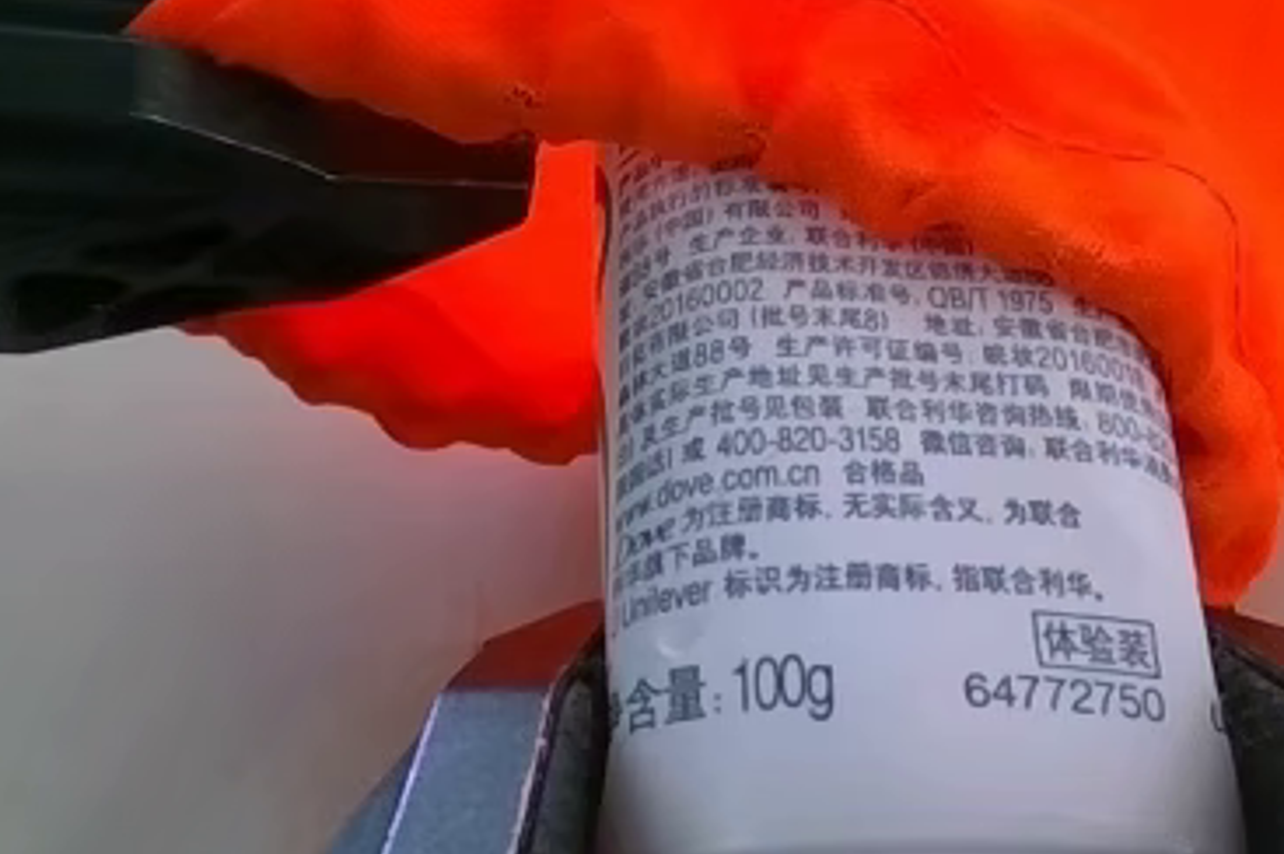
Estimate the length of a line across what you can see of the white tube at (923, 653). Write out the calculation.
Physical size ≈ 3.5 cm
Endpoints: (608, 650), (1210, 657)
Size in pixels = √((1210 − 608)² + (657 − 650)²) = 602 px
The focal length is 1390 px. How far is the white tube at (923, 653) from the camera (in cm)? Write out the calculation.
Depth = focal length × physical size / size in pixels = 1390 × 3.5 / 602 = 8.1 cm
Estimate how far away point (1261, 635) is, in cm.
8.3
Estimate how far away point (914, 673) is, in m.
0.074
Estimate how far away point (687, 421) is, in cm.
8.3
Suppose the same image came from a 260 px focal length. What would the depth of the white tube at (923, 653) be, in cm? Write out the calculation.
Depth = focal length × physical size / size in pixels = 260 × 3.5 / 602 = 1.5 cm
